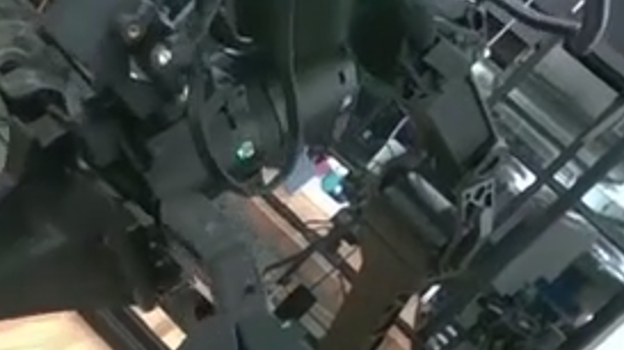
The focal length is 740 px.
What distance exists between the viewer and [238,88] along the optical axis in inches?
11.96

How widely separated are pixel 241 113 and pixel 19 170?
9.5cm

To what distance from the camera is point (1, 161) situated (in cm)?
319.4

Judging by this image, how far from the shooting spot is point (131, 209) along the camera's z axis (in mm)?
267

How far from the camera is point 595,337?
4.925m

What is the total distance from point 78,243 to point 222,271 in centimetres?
6.8

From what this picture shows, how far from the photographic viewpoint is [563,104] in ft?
15.841

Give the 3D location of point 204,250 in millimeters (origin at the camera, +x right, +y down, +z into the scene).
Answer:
(-36, 25, 242)

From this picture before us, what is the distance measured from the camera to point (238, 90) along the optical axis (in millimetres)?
304

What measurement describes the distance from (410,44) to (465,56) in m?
0.027

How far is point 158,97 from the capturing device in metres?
0.275

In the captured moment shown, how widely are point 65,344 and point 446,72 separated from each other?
0.524 meters

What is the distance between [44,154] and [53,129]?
0.037 feet

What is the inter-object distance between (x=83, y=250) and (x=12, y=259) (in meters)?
0.027

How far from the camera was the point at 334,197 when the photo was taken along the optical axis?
275.2cm

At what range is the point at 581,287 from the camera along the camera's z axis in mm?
4990

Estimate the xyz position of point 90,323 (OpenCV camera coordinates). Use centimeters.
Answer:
(-24.8, 16.7, 79.6)

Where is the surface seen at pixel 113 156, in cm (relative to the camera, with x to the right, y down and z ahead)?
(-7.7, -0.7, 27.9)
